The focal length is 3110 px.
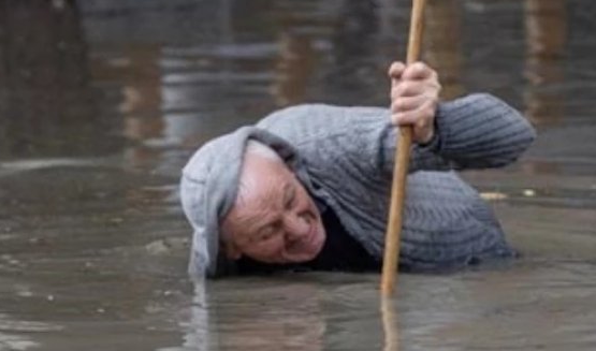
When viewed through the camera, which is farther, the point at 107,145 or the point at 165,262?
the point at 107,145

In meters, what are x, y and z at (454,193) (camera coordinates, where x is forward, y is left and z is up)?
(8.42, -0.42, -0.05)

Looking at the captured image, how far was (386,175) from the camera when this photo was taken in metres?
8.01

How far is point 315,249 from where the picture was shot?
8.03 m

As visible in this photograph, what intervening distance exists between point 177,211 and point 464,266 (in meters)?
1.35

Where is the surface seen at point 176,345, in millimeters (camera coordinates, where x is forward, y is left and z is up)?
(7222, 282, -394)

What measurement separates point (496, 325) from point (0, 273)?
162 centimetres

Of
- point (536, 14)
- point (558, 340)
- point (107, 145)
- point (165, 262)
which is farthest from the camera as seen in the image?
point (536, 14)

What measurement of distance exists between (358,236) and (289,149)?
340mm

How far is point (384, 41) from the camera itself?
1401cm

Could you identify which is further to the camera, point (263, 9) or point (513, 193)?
point (263, 9)

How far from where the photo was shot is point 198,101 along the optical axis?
12.0 m

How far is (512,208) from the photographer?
9359mm

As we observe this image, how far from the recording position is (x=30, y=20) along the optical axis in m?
15.1

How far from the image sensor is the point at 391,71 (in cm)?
763

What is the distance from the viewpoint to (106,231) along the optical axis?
9.07 metres

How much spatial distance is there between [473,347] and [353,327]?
1.41ft

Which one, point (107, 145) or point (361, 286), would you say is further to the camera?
point (107, 145)

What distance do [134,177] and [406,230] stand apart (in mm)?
2084

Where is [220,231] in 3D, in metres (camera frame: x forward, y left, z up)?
(7.87, 0.20, -0.14)

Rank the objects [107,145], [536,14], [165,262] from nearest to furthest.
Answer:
[165,262] < [107,145] < [536,14]

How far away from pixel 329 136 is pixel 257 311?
1.99 ft

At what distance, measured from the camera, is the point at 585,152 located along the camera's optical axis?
34.3 ft
